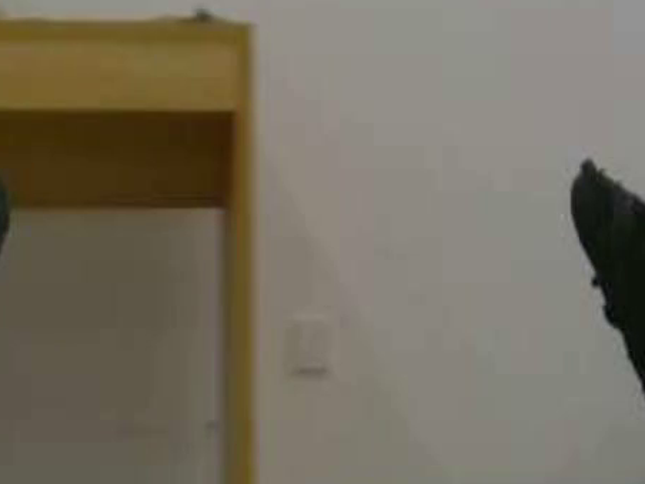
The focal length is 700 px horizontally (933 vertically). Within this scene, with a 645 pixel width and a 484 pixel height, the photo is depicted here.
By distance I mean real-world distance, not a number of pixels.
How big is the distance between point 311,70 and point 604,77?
68.3 cm

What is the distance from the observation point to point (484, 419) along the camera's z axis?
64.81 inches

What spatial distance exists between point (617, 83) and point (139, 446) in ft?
4.104

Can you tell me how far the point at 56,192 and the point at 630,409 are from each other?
134.4 cm

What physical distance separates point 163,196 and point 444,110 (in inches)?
25.46

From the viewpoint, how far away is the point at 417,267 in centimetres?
160.6

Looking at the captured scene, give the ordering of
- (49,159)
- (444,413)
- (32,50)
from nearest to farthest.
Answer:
(32,50)
(49,159)
(444,413)

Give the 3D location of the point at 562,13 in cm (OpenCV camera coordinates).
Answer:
(54.4, -39.5, 165.1)

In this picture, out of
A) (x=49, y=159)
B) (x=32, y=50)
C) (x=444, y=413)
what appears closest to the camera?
(x=32, y=50)

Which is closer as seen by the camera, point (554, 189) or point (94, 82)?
point (94, 82)

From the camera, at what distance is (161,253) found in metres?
1.505

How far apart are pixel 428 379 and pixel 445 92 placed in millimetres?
487

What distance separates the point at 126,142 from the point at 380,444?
0.756 metres

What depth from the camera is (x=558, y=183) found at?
1.641 m

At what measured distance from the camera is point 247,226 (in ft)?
3.554

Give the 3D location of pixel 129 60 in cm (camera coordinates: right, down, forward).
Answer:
(-31.4, -22.1, 109.1)

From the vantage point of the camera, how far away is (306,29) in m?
1.534

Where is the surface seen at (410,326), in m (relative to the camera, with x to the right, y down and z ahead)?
(0.191, 0.140, 1.608)

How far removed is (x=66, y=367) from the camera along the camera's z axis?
1.470 meters

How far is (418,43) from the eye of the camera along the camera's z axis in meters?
1.586

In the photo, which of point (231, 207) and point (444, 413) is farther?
point (444, 413)

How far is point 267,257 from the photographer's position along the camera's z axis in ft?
5.054
